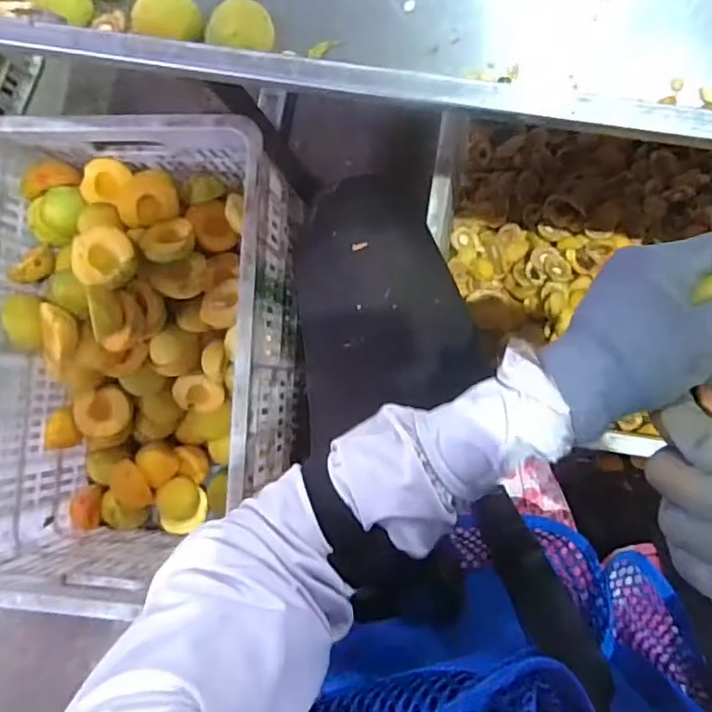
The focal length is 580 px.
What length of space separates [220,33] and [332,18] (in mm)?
91

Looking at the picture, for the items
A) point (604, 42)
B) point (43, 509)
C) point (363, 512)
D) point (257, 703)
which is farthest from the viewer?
point (43, 509)

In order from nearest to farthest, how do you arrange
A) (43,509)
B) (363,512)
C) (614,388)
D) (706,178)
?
(614,388)
(363,512)
(706,178)
(43,509)

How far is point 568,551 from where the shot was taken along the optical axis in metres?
0.372

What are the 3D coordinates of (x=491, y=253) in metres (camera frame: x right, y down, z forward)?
(0.169, -0.128, 0.712)

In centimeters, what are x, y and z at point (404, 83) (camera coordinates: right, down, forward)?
(3.7, -20.0, 42.2)

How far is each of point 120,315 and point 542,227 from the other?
505mm

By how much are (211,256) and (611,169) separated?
0.516m

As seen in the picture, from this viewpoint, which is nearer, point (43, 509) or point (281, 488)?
point (281, 488)

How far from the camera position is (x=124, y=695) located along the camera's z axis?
8.89 inches

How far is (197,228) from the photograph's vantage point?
0.733m

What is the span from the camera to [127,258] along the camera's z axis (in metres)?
0.692

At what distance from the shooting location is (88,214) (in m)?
0.706

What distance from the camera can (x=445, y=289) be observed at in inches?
19.81

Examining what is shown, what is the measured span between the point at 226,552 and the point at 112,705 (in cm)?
8.5

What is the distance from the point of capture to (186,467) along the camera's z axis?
0.832 metres

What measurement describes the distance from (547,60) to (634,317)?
27.7 centimetres

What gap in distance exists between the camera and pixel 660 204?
2.231 feet

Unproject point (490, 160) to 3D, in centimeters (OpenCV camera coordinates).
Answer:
(17.9, -25.9, 75.8)

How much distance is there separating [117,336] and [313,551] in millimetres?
461

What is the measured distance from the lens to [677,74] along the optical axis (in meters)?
0.430

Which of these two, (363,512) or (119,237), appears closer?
(363,512)

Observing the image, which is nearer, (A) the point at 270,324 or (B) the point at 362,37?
(B) the point at 362,37
